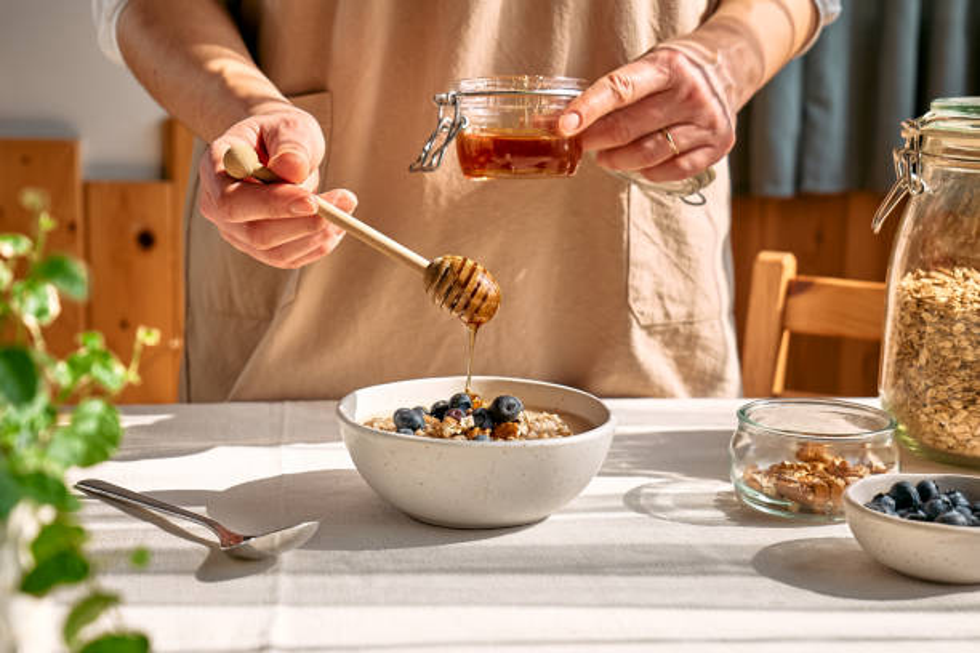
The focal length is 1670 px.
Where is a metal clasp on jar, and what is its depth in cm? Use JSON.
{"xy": [903, 173], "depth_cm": 97.5}
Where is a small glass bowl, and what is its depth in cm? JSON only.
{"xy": [807, 455], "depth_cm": 88.8}
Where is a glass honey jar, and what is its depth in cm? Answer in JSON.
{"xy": [524, 133], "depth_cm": 98.9}
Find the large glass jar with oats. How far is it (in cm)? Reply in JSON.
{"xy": [935, 287], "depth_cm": 95.3}
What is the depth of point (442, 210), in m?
1.18
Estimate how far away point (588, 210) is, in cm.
120.5
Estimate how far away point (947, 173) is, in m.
0.97
